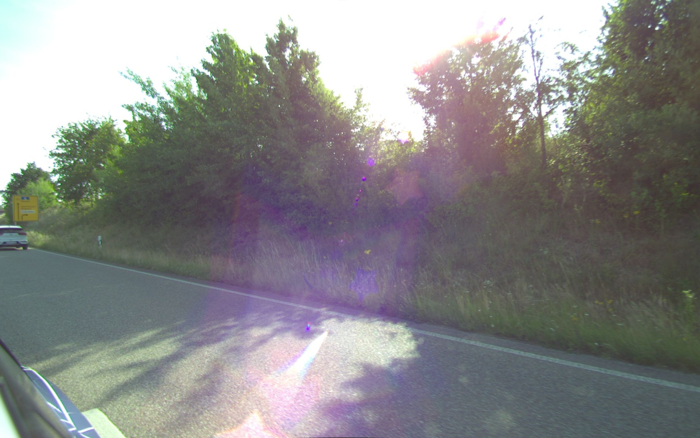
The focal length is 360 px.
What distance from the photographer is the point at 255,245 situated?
1468 cm

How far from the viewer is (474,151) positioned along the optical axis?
10447 millimetres

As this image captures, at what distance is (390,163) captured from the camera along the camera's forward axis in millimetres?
13644

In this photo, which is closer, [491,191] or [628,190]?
[628,190]

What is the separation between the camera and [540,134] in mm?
9432

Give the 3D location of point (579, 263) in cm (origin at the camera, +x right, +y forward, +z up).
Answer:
(463, 718, -88)

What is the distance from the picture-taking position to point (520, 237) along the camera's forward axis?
28.4 feet

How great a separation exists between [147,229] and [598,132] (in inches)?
965

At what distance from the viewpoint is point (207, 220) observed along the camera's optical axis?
1871cm

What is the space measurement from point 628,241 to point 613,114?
103 inches

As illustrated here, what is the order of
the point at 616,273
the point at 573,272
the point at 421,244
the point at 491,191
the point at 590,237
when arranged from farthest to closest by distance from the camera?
the point at 491,191 > the point at 421,244 > the point at 590,237 > the point at 573,272 > the point at 616,273

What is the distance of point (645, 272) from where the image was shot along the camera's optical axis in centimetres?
651

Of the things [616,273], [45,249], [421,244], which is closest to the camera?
[616,273]

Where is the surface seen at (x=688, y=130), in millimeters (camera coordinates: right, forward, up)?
(6423, 6803, 1584)

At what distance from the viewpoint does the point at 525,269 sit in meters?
7.66

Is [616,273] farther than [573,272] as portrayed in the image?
No

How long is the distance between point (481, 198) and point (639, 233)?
3.37 metres

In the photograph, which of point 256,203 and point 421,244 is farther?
point 256,203

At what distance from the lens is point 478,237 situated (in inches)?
361

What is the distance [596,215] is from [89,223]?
129 ft

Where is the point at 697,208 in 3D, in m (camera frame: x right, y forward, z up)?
(6.96, 7.16, 0.17)

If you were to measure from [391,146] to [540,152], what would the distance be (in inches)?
306

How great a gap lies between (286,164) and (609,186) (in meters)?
10.6
